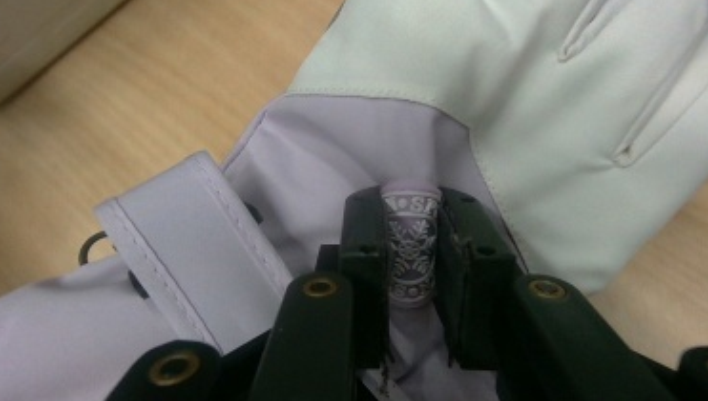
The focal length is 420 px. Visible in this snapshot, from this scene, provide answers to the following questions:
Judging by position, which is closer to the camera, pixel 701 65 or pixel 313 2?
pixel 701 65

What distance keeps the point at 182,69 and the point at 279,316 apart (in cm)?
17.4

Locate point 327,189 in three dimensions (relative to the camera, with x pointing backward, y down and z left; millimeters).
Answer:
(-117, -3, 7)

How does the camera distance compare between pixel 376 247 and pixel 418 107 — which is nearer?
pixel 376 247

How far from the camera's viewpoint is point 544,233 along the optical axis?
12.5cm

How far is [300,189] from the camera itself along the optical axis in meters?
0.119

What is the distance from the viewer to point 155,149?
0.186 meters

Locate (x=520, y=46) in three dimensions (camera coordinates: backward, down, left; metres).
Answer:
(-0.098, -0.037, -0.040)

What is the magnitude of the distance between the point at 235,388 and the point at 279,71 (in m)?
0.158

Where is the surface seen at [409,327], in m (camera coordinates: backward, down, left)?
(-0.102, 0.031, -0.014)

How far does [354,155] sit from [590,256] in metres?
0.076

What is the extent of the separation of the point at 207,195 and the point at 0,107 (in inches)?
7.24

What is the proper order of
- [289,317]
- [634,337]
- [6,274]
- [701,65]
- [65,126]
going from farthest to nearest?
[65,126] → [6,274] → [634,337] → [701,65] → [289,317]

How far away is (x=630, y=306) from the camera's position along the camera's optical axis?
139mm

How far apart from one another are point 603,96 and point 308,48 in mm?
134

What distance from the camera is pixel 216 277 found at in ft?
0.282

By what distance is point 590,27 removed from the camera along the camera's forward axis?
98 mm

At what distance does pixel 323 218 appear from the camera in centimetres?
11.8

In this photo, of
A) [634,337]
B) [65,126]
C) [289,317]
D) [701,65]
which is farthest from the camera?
[65,126]

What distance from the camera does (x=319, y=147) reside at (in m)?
0.118

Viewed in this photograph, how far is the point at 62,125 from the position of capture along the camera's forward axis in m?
0.198

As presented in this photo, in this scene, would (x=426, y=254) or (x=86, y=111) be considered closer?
(x=426, y=254)
